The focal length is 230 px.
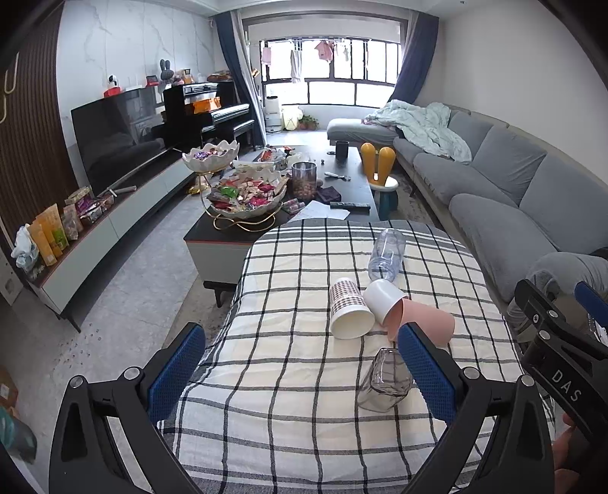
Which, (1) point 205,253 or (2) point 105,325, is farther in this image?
(2) point 105,325

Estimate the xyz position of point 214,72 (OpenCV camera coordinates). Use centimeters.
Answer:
(-123.0, -261.1, 236.0)

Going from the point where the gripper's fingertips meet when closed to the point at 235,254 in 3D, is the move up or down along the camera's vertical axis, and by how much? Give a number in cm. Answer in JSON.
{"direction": "up", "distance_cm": 4.6}

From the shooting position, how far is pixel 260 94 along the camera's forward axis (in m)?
3.650

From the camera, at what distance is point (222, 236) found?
0.753 metres

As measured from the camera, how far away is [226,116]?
84.45 inches

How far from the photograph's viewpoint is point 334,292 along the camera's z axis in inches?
15.44

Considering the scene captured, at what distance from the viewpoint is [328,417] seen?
27.0 centimetres

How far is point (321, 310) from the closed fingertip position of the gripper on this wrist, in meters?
0.296

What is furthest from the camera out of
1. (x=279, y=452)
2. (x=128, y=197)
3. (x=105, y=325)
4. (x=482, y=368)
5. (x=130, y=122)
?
(x=130, y=122)

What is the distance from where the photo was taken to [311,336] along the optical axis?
0.376 metres

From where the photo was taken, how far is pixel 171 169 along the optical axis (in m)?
1.649

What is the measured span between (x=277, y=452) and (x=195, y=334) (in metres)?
0.252

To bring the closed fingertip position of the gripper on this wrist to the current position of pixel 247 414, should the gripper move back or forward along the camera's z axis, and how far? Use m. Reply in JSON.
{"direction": "forward", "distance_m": 0.134}

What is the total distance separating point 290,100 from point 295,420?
16.245 ft

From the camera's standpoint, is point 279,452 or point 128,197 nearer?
point 279,452

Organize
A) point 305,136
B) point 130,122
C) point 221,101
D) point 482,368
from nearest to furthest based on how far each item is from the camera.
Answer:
point 482,368 < point 130,122 < point 221,101 < point 305,136

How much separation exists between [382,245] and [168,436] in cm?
51.5

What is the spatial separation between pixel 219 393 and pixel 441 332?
359mm

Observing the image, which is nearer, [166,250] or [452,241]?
[452,241]

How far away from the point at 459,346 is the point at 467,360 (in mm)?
33

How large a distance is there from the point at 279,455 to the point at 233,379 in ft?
0.464

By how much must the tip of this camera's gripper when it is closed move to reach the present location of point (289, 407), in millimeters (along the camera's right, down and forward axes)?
(-16, 179, 153)

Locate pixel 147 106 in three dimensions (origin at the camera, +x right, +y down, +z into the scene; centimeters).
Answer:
(-152.3, -149.7, 156.7)

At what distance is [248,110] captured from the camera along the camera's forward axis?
2734 millimetres

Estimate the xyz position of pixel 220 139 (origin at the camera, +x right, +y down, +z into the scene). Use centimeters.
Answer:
(-91.5, -134.9, 231.4)

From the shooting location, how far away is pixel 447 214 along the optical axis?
1129 mm
